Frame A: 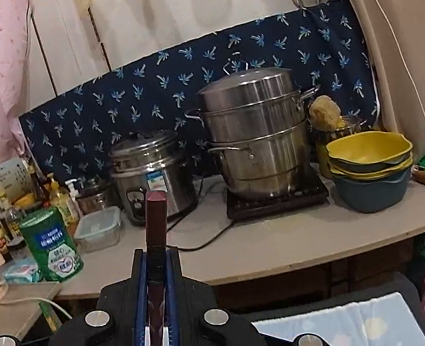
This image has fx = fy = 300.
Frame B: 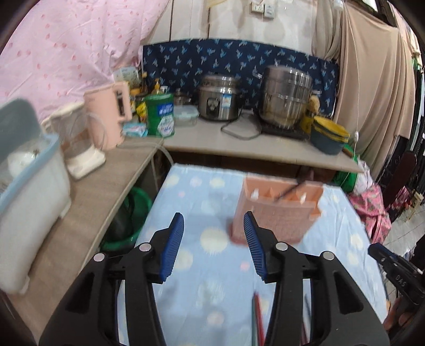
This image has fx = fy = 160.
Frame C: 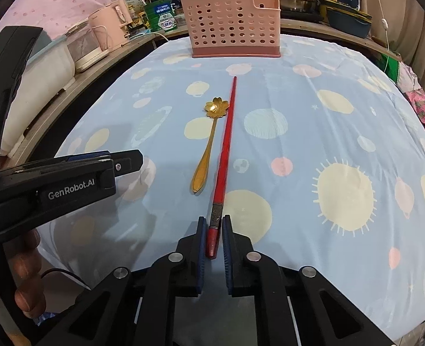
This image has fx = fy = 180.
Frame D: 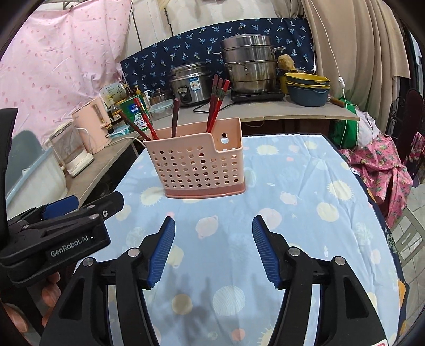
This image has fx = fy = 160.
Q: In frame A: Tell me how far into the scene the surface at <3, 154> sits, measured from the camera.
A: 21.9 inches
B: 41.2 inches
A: B
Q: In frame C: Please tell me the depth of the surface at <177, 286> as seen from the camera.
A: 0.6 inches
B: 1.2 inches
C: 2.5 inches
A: C
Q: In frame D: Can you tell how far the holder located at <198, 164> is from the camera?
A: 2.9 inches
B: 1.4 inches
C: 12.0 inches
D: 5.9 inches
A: C
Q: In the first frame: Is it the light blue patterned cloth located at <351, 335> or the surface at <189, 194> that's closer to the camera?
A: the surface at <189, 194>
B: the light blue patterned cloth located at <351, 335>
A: B
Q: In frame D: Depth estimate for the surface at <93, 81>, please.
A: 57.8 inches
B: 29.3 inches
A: B
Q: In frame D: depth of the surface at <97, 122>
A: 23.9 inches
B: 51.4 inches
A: A
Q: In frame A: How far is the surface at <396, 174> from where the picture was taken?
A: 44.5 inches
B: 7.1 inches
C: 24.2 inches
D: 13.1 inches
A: C
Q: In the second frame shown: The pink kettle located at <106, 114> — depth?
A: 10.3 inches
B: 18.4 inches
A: B
